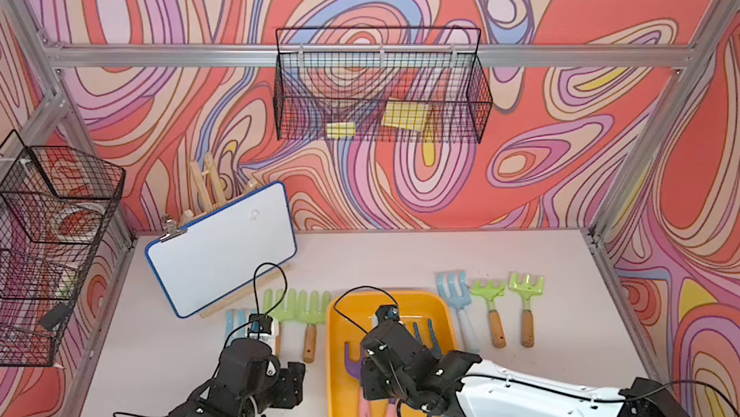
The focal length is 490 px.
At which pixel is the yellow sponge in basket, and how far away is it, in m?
(412, 115), 0.914 m
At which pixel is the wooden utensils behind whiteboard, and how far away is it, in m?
(204, 188), 0.907 m
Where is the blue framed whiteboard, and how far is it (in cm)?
(252, 230), 92.3 cm
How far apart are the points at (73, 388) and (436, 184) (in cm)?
90.8
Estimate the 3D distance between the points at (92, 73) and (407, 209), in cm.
73.1
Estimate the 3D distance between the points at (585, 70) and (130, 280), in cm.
106.3
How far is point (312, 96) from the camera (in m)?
1.010
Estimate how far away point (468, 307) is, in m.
1.073
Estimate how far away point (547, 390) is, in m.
0.538
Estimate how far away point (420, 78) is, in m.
0.986
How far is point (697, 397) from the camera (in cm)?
93.6
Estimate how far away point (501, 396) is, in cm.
56.3
